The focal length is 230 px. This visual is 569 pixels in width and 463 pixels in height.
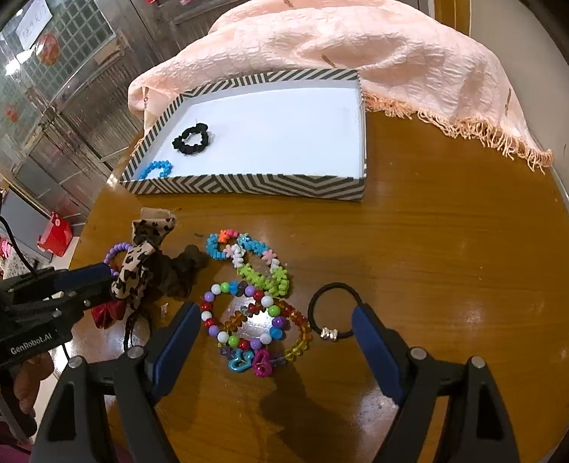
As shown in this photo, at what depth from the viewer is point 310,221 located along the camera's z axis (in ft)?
0.710

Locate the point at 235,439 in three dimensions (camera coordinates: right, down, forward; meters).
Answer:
(-0.039, 0.171, 0.129)

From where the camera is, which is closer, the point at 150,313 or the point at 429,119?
the point at 150,313

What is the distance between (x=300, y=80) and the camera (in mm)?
314

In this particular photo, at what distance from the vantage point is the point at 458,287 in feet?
0.511

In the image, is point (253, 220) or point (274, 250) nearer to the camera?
point (274, 250)

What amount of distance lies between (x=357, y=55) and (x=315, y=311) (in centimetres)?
36.2

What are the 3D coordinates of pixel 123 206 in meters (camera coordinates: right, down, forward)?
(-0.255, -0.043, 0.300)

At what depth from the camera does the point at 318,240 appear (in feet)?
0.673

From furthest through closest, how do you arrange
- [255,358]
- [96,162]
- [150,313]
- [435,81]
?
[96,162], [435,81], [150,313], [255,358]

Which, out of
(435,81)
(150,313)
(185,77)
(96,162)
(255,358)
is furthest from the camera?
(96,162)

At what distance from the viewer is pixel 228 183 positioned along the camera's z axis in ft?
0.756

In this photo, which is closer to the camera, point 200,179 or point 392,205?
point 392,205

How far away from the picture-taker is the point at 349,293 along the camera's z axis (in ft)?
0.579

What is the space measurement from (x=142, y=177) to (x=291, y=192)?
9.77 inches

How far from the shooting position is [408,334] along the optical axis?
15.0 cm

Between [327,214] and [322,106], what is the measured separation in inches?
7.12

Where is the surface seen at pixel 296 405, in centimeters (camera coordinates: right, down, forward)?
(1.1, 13.3, 14.0)

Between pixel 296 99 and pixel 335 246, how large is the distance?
248 mm

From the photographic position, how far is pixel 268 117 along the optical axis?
1.002ft

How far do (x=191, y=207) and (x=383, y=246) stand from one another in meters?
0.214

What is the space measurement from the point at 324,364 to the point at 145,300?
7.59 inches

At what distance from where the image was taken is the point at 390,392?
0.062m
